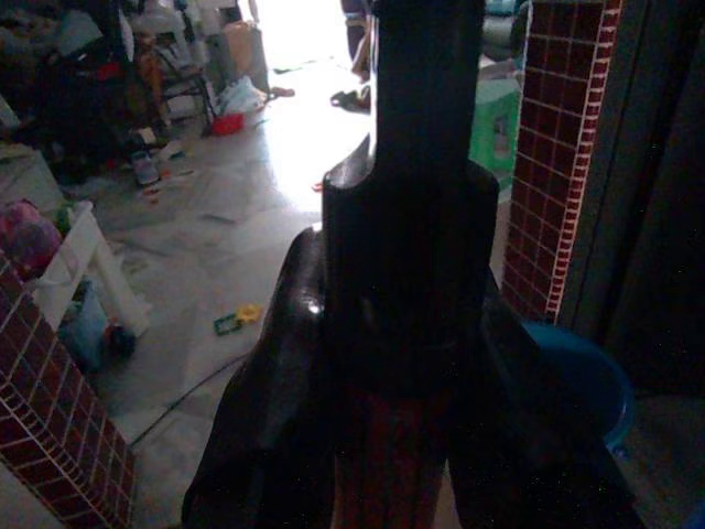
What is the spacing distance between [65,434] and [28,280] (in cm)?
31.1

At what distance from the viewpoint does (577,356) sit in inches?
30.99

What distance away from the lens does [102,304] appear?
1.240 meters

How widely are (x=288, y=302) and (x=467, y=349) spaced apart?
1.11 inches

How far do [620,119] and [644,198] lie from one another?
15.2 centimetres

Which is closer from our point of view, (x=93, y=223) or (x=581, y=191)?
(x=581, y=191)

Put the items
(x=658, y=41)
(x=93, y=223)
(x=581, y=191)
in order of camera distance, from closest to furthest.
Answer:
(x=658, y=41), (x=581, y=191), (x=93, y=223)

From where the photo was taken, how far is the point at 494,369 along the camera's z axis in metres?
0.062

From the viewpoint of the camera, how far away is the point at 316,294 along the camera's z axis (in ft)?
0.239

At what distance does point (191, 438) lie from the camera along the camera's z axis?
0.979 m

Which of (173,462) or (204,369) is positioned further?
(204,369)

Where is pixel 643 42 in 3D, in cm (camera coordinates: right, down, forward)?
(38.8, -30.3, 61.0)

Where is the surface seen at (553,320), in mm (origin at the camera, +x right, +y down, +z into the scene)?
(379, 107, 872)

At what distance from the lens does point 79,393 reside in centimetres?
77.2

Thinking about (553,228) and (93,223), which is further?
(93,223)

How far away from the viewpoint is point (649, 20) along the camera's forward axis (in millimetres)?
595

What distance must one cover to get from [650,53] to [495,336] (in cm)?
73.8

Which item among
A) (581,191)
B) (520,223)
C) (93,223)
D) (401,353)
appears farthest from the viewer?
(93,223)

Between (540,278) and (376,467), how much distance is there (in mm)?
854

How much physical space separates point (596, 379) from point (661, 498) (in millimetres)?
257

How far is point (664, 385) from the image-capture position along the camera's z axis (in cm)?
93.2

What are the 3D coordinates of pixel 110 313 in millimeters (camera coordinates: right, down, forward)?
(-688, 135, 1243)

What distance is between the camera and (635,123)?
2.217 ft
